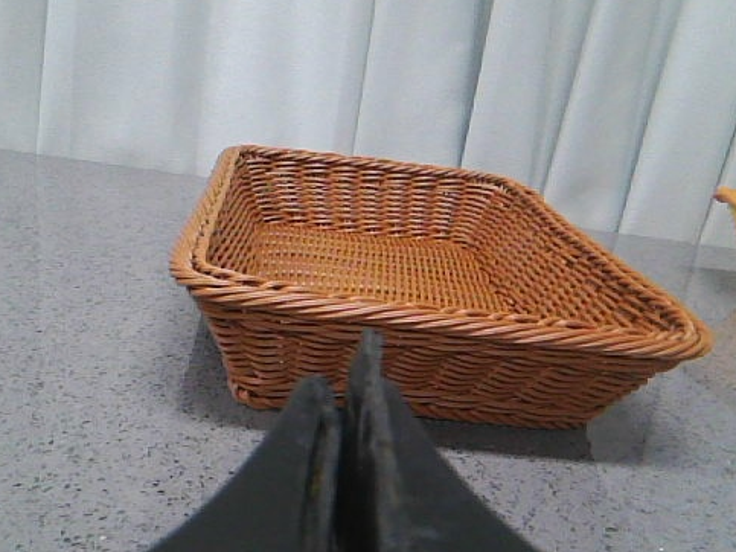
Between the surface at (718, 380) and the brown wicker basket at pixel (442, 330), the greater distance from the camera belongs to the surface at (718, 380).
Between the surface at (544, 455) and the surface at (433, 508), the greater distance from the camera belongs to the surface at (544, 455).
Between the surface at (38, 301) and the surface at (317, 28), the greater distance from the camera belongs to the surface at (317, 28).
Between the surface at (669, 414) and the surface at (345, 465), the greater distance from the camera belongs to the surface at (669, 414).
